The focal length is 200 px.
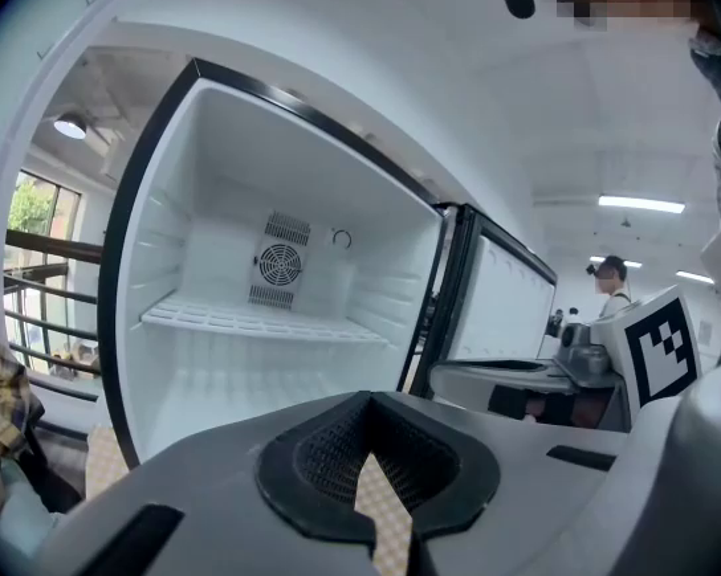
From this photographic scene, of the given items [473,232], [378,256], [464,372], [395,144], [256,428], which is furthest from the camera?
[395,144]

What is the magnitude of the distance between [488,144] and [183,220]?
2850 mm

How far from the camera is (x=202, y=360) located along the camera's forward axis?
316 millimetres

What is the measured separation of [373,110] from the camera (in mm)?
1048

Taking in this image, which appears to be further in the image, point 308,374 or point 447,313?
point 308,374

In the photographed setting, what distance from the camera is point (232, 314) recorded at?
24.8cm

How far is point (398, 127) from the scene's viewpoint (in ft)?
3.818

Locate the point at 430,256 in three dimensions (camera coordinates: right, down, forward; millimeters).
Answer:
(117, -54, 326)

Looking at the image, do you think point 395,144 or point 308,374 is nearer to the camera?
point 308,374

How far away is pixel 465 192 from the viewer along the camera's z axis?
1.737 meters

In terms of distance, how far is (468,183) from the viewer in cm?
169.9

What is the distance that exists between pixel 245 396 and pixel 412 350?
320mm

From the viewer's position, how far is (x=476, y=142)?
5.565 feet

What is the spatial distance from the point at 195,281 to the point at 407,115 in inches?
65.43

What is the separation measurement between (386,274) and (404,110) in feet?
4.978

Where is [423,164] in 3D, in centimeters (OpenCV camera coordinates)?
(52.8, -104.9, 150.7)

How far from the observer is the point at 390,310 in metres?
0.364
